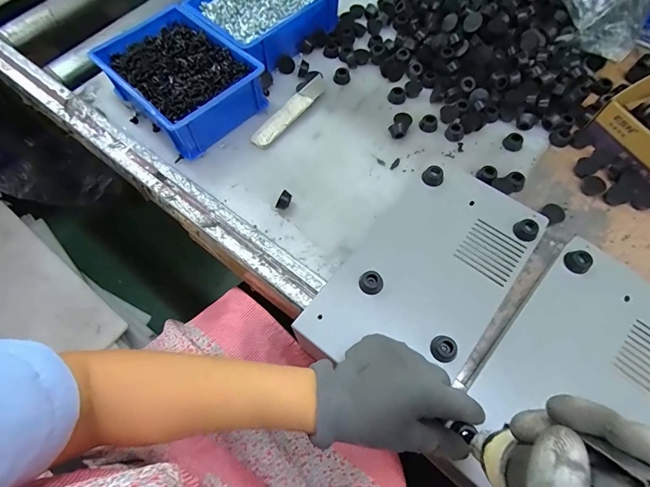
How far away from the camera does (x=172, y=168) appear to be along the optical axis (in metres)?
0.47

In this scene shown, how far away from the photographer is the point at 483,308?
0.37m

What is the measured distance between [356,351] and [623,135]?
0.41 m

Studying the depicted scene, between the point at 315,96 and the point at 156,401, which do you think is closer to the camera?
the point at 156,401

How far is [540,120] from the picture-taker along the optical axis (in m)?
0.47

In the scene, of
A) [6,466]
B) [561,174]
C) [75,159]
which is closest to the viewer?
[6,466]

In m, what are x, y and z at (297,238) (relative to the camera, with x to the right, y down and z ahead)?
(-0.033, -0.006, 0.425)

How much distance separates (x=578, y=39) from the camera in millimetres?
497

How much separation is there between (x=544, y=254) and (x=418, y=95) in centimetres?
26.9

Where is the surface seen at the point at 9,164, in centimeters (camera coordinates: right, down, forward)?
(-88.7, -22.1, 101.4)

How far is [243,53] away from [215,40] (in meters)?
0.05

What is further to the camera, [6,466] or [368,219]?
[368,219]

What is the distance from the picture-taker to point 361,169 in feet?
1.51

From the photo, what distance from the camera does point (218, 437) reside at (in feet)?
1.28

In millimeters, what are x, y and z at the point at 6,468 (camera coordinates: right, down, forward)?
(-171, 121, 194)

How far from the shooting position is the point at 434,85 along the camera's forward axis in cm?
50.8

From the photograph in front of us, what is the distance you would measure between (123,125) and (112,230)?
972 mm

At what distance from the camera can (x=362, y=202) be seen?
435 millimetres

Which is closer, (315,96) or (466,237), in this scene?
(466,237)

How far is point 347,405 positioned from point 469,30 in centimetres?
51.3

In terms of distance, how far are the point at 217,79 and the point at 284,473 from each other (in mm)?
471

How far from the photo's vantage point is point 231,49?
471 mm

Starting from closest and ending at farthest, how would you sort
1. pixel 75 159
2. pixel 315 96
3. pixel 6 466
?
pixel 6 466
pixel 315 96
pixel 75 159
